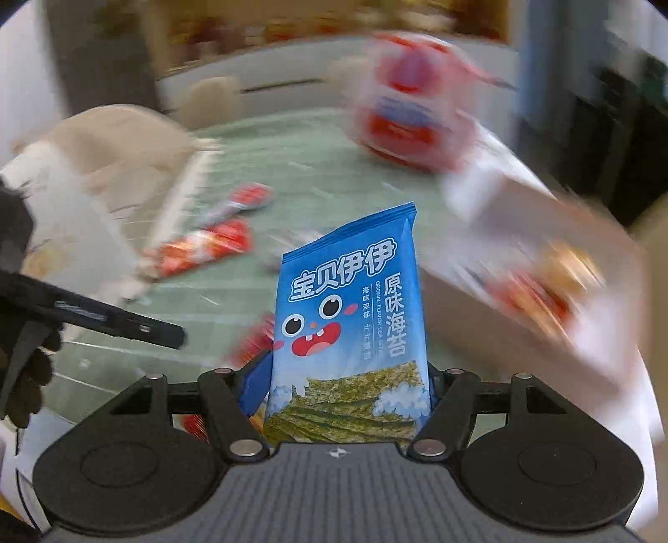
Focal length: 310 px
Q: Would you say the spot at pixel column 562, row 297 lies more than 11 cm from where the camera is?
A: Yes
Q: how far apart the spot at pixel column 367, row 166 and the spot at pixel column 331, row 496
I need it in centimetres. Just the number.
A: 49.0
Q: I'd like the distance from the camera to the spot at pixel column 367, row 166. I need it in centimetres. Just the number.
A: 47.7
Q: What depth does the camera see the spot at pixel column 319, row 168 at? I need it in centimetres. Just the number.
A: 48.9
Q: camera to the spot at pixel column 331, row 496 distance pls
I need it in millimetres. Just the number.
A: 44
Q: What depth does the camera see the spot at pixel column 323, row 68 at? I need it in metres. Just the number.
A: 1.125
